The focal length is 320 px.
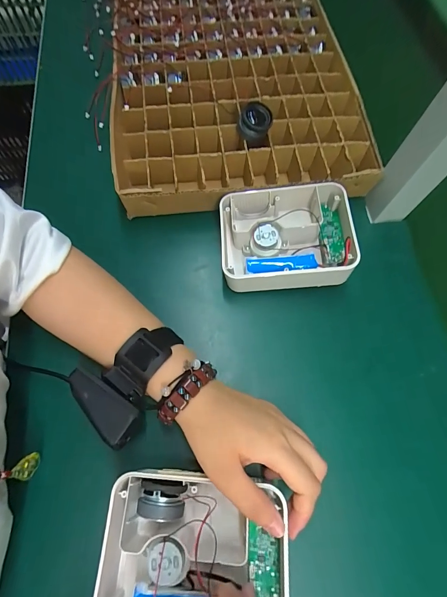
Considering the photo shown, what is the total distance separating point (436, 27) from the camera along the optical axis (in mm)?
832

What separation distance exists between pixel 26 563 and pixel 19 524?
0.102 ft

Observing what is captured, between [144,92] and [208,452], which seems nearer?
[208,452]

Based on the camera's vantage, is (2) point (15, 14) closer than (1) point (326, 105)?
No

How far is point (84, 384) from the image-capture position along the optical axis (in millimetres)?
256

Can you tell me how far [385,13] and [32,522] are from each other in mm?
1252

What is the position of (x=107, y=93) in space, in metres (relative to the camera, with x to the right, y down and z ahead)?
(-0.145, -0.255, 0.383)

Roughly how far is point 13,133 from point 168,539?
126.0cm

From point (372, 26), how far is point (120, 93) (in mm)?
857

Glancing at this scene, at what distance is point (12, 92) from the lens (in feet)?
2.895

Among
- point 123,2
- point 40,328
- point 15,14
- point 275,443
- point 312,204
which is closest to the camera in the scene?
point 275,443

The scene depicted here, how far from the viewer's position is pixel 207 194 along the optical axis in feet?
1.048

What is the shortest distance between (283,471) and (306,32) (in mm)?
498

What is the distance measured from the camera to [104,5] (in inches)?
18.89

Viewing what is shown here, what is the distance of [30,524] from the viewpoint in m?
0.294

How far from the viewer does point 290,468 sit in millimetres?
222

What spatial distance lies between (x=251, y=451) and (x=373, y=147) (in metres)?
0.332

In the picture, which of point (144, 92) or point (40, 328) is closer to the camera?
point (40, 328)

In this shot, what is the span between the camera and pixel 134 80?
1.280ft

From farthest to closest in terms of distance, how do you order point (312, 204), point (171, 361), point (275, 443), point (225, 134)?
point (225, 134)
point (312, 204)
point (171, 361)
point (275, 443)

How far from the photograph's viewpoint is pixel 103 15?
1.652ft

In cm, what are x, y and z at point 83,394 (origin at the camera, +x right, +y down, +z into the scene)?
(-11.1, 7.6, 25.1)

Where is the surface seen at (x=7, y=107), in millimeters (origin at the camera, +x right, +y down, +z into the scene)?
(-659, -584, 931)
